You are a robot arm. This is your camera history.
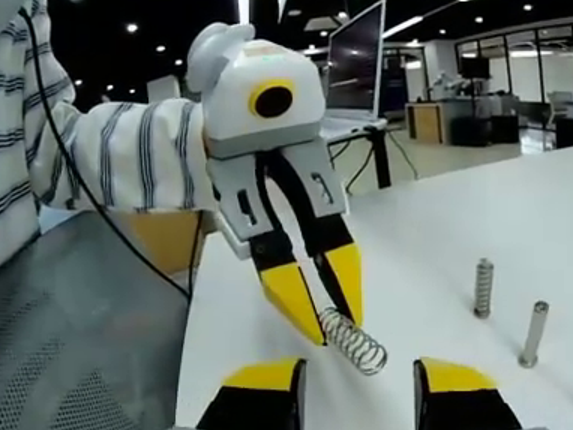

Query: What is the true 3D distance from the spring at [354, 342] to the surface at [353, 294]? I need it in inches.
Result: 1.3in or so.
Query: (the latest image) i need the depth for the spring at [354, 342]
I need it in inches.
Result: About 5.4in.
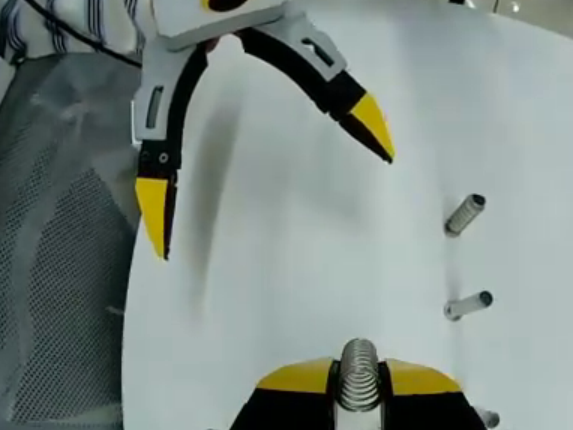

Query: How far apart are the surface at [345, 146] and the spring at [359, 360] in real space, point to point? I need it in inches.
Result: Somewhere around 8.8in.
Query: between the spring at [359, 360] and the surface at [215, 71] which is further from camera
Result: The surface at [215, 71] is further.
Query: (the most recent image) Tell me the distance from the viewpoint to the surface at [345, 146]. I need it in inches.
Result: 11.6in from the camera.
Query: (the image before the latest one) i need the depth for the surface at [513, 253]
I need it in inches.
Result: 12.2in or so.
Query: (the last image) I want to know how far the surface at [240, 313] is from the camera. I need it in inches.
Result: It's 9.5in away.
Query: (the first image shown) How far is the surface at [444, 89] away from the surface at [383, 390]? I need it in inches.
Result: Somewhere around 227.3in.
